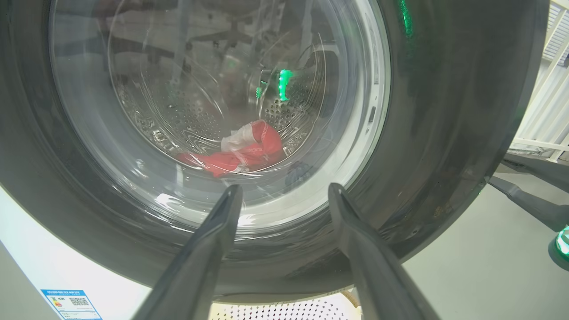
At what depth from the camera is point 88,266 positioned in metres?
0.373

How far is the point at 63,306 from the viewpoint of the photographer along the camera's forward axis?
43.3 centimetres

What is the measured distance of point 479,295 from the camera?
63.7cm

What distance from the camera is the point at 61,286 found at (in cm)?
39.5

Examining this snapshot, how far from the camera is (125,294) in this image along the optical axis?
16.99 inches

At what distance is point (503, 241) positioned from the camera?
878 mm

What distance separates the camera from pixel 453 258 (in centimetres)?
76.2

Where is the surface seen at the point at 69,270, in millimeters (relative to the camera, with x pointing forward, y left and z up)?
(373, 394, -183)

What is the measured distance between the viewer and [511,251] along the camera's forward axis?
826mm

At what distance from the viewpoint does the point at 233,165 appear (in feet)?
1.235

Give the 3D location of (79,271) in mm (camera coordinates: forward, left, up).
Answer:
(378, 379, -187)

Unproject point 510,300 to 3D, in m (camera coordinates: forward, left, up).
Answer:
(0.633, -0.707, -0.409)
